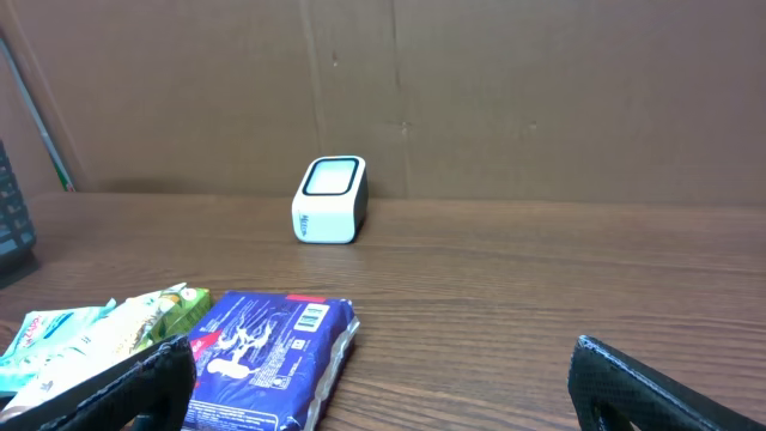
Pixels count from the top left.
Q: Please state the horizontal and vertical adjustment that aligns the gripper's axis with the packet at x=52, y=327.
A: Go 0.327 metres to the left and 0.190 metres down.
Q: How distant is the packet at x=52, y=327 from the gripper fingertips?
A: About 0.440 metres from the packet at x=52, y=327.
